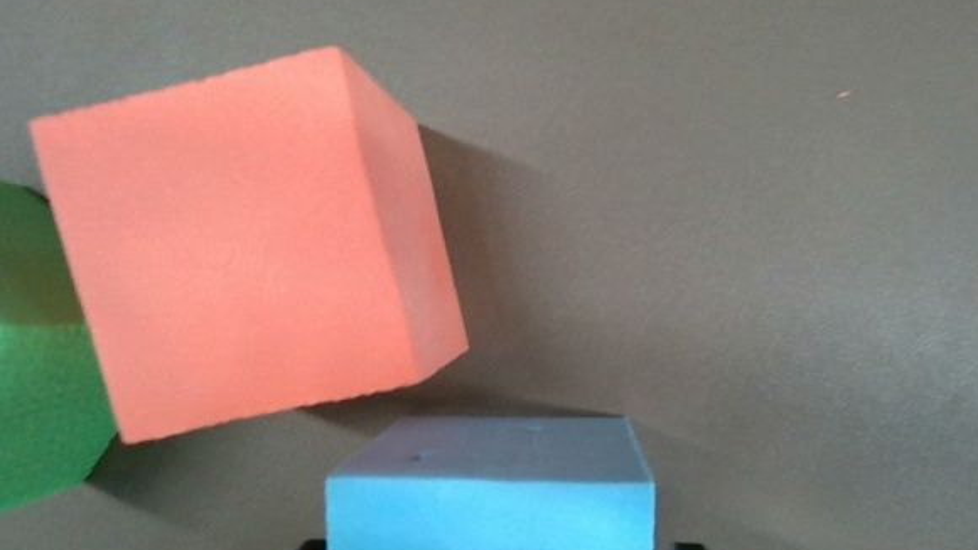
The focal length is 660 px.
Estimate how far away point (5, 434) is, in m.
0.143
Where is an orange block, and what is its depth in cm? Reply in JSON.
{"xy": [248, 218], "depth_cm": 11.7}
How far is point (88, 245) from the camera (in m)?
0.120
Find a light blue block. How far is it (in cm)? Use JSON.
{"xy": [489, 539], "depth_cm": 11.8}
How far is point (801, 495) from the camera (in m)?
0.178
